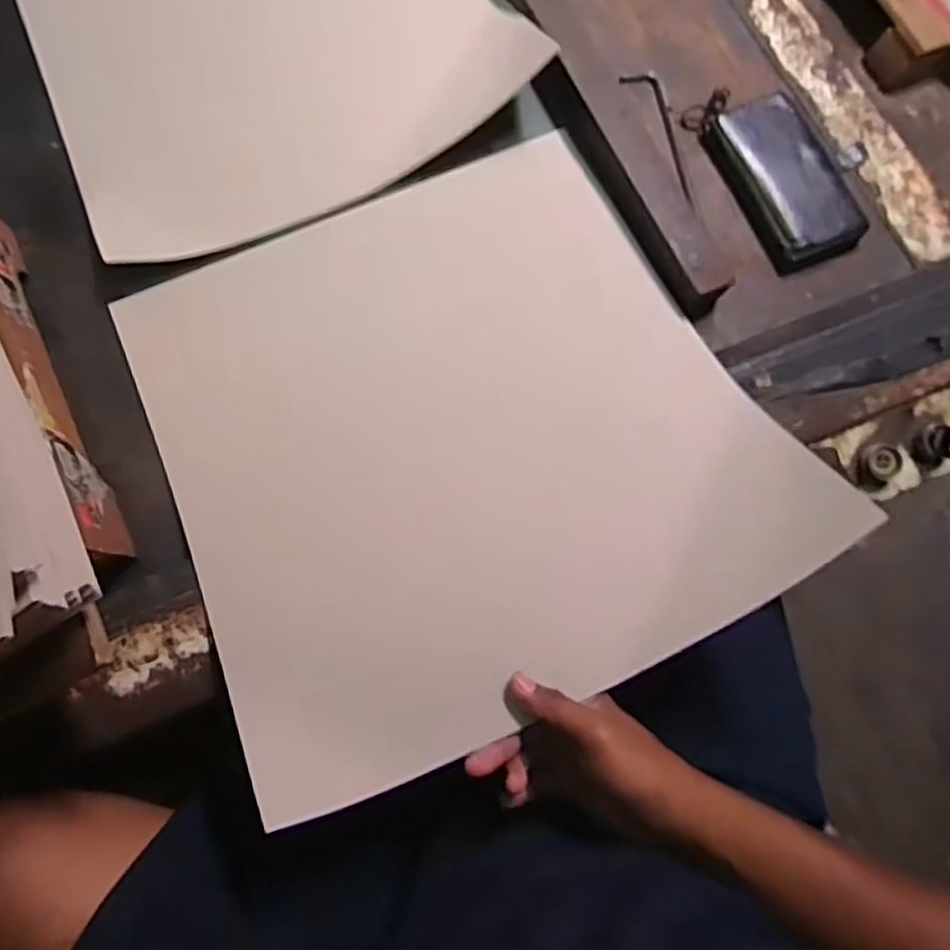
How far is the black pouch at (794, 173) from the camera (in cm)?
64.6
